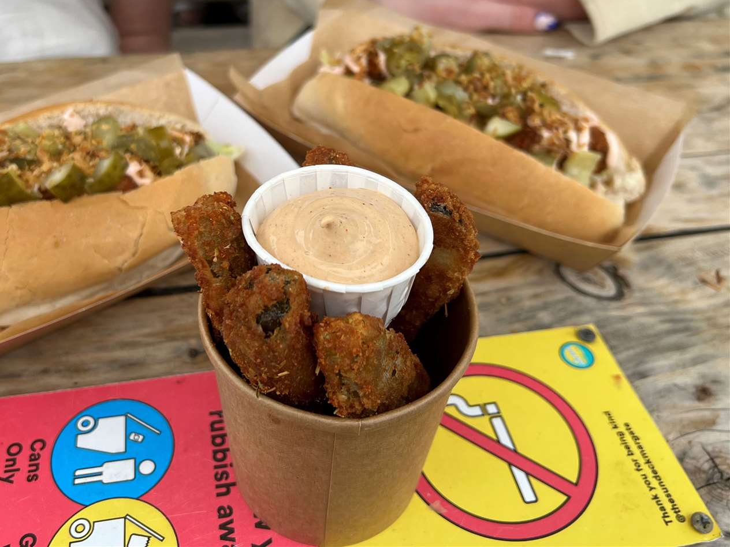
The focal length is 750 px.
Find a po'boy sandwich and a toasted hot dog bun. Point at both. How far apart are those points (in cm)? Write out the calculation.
Po'boy sandwich: pixel (477, 131), depth ≈ 36.6 cm
Toasted hot dog bun: pixel (458, 158), depth ≈ 37.1 cm
Gap in the image plane ≈ 1.5 cm
Depth gap = 37.1 - 36.6 = 0.5 cm
Distance = √(gap in the image plane² + depth gap²) = √(1.5² + 0.5²) = 1.6 cm
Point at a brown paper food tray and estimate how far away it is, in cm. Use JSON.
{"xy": [599, 94], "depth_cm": 41.2}
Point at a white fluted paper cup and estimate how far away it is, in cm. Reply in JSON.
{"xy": [331, 290], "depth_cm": 19.6}
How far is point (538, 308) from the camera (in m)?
0.33
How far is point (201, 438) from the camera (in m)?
0.28
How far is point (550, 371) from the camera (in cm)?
29.8
